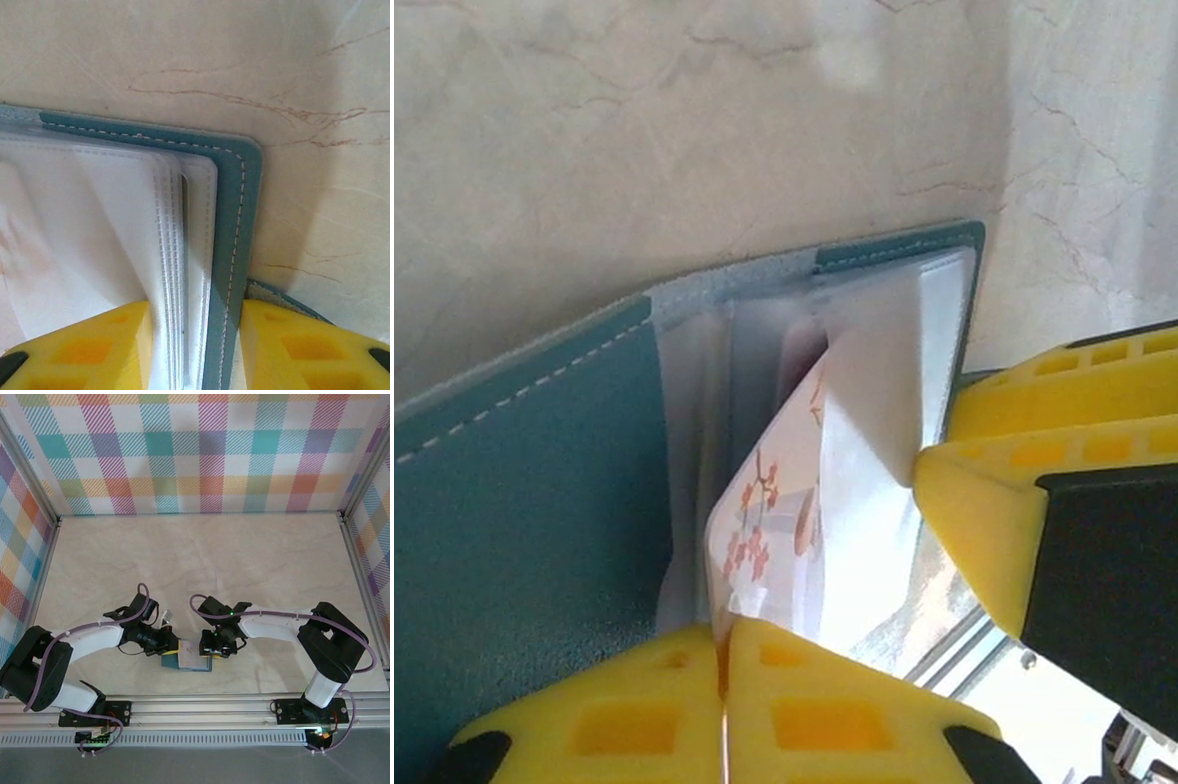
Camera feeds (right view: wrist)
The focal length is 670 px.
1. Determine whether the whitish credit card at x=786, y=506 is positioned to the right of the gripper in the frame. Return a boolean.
true
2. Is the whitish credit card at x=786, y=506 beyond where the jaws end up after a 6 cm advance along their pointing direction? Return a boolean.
false
